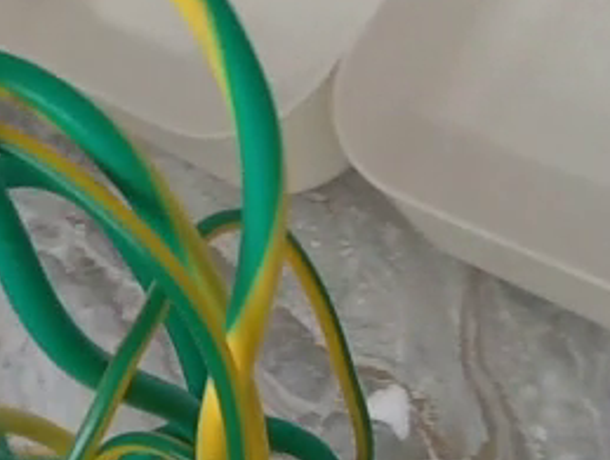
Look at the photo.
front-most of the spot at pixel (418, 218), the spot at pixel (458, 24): the spot at pixel (418, 218)
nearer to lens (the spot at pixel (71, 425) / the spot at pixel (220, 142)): the spot at pixel (220, 142)
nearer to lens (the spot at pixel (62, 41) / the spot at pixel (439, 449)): the spot at pixel (439, 449)
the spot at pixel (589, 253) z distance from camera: 36.2 centimeters
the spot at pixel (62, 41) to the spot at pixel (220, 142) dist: 19.9 centimeters
